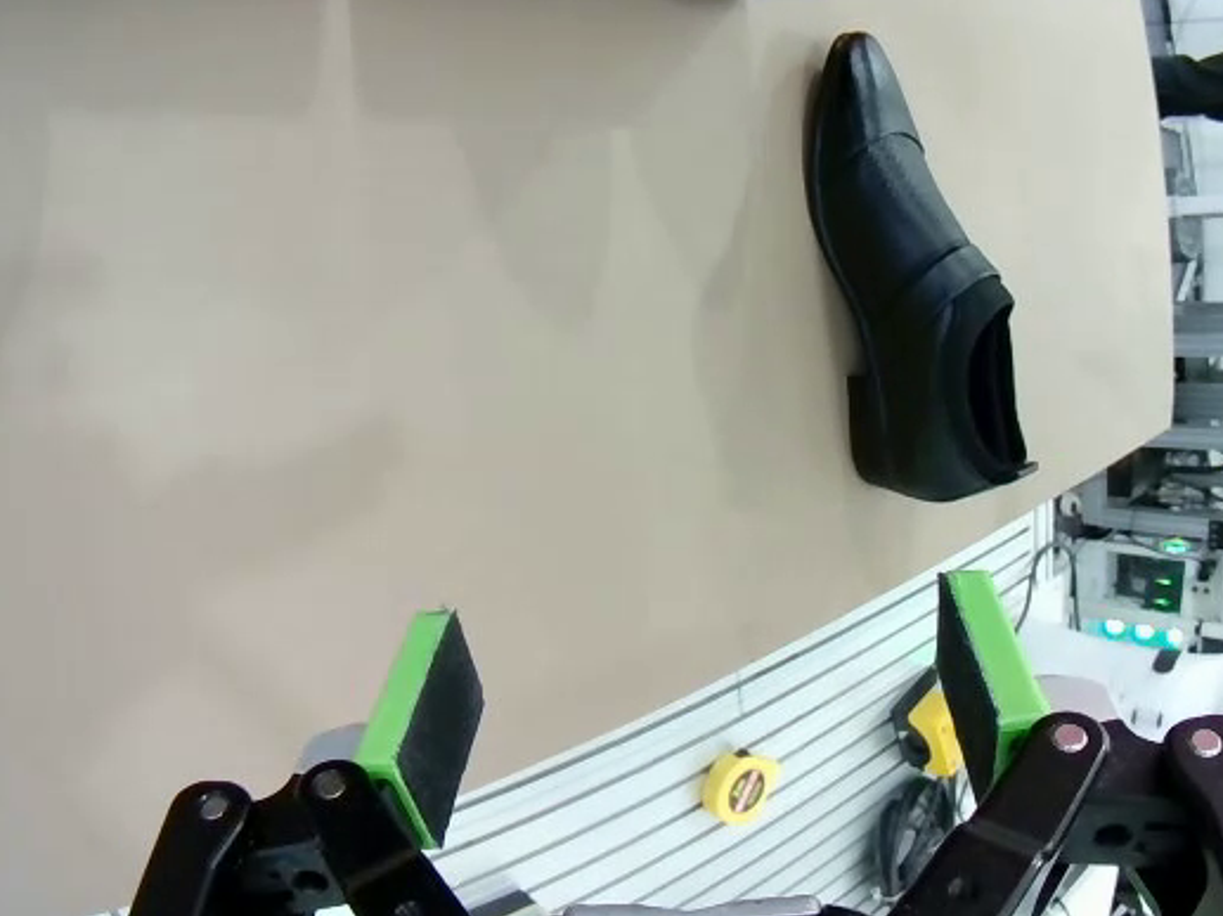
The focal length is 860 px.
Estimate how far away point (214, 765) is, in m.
0.276
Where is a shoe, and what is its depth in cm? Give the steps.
Pixel: (935, 434)
Edge pixels: (872, 39), (954, 499)
Size in the image = sqrt((954 - 872)^2 + (499 - 39)^2) = 467 px
Physical size: about 26.8 cm
Distance = focal length * physical size / size in the image = 860 * 26.8 / 467 = 49.4 cm
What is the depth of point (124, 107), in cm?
25.1
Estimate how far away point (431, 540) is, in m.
0.340
